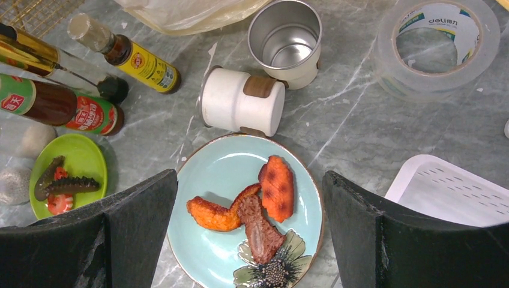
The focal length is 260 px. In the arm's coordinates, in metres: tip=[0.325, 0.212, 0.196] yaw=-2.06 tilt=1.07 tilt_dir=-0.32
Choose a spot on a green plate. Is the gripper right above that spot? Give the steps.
Green plate: pixel (75, 146)
Spot straight below the gripper: (295, 182)
Offset right in the image ≈ -0.351 m
Offset up in the image ≈ 0.058 m
Image right, in the arm's axes = (cos(yaw), sin(yaw)) = (cos(-2.06), sin(-2.06)) = (-0.470, -0.883)
Image up, in the arm's axes = (-sin(yaw), cos(yaw)) = (0.883, -0.470)
Move = offset right × image right + offset up × image up = -0.351 × (-0.470, -0.883) + 0.058 × (0.883, -0.470) = (0.216, 0.283) m
Target = tip + move = (0.325, 0.212) + (0.216, 0.283) = (0.541, 0.495) m
Distance to move = √(0.216² + 0.283²) = 0.356 m
Lined up (within 0.02 m)? 0.356 ≥ 0.02, so no
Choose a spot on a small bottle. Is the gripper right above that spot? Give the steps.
Small bottle: pixel (126, 55)
Spot straight below the gripper: (295, 182)
Offset right in the image ≈ -0.173 m
Offset up in the image ≈ 0.139 m
Image right, in the arm's axes = (cos(yaw), sin(yaw)) = (cos(-2.06), sin(-2.06)) = (-0.470, -0.883)
Image up, in the arm's axes = (-sin(yaw), cos(yaw)) = (0.883, -0.470)
Move = offset right × image right + offset up × image up = -0.173 × (-0.470, -0.883) + 0.139 × (0.883, -0.470) = (0.204, 0.087) m
Target = tip + move = (0.325, 0.212) + (0.204, 0.087) = (0.529, 0.299) m
Distance to move = √(0.204² + 0.087²) = 0.222 m
Lined up (within 0.02 m)? 0.222 ≥ 0.02, so no
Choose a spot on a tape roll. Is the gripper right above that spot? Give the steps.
Tape roll: pixel (465, 20)
Spot straight below the gripper: (295, 182)
Offset right in the image ≈ 0.182 m
Offset up in the image ≈ 0.164 m
Image right, in the arm's axes = (cos(yaw), sin(yaw)) = (cos(-2.06), sin(-2.06)) = (-0.470, -0.883)
Image up, in the arm's axes = (-sin(yaw), cos(yaw)) = (0.883, -0.470)
Move = offset right × image right + offset up × image up = 0.182 × (-0.470, -0.883) + 0.164 × (0.883, -0.470) = (0.059, -0.238) m
Target = tip + move = (0.325, 0.212) + (0.059, -0.238) = (0.384, -0.026) m
Distance to move = √(0.059² + (-0.238)²) = 0.245 m
Lined up (within 0.02 m)? 0.245 ≥ 0.02, so no
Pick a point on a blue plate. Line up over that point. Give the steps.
Blue plate: pixel (219, 170)
Spot straight below the gripper: (295, 182)
Offset right in the image ≈ -0.099 m
Offset up in the image ≈ 0.015 m
Image right, in the arm's axes = (cos(yaw), sin(yaw)) = (cos(-2.06), sin(-2.06)) = (-0.470, -0.883)
Image up, in the arm's axes = (-sin(yaw), cos(yaw)) = (0.883, -0.470)
Move = offset right × image right + offset up × image up = -0.099 × (-0.470, -0.883) + 0.015 × (0.883, -0.470) = (0.060, 0.080) m
Target = tip + move = (0.325, 0.212) + (0.060, 0.080) = (0.385, 0.292) m
Distance to move = √(0.060² + 0.080²) = 0.100 m
Lined up to begin with (within 0.02 m)? 0.100 ≥ 0.02, so no
